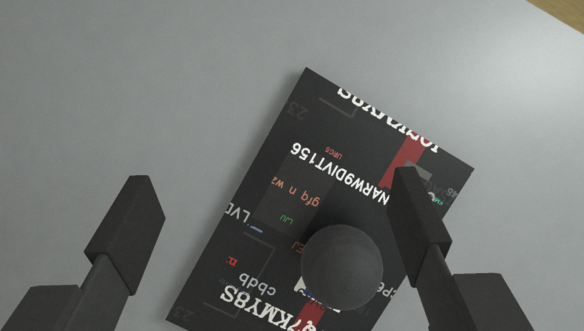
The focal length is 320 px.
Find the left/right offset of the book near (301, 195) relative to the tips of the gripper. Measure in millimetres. Right by 16 millimetres
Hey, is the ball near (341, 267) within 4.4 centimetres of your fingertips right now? Nope
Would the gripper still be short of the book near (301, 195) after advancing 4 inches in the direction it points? Nope
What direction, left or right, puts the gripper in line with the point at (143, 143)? Left
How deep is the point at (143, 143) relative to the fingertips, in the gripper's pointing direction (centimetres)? 10 centimetres
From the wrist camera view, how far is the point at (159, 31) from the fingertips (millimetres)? 168 millimetres
